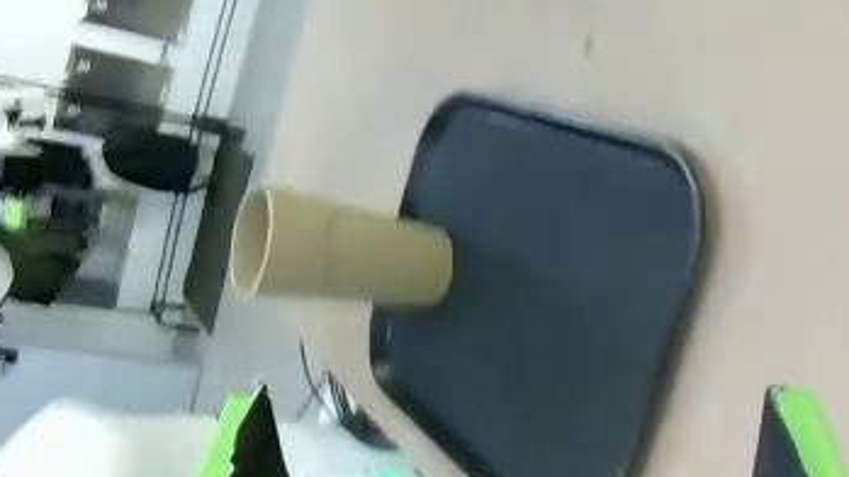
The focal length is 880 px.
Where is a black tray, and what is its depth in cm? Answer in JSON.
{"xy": [531, 371], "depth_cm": 58.4}
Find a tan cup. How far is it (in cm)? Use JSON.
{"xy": [300, 247], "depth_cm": 60.2}
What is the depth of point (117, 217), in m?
4.136
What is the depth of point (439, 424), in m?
0.662
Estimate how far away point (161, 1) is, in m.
4.033
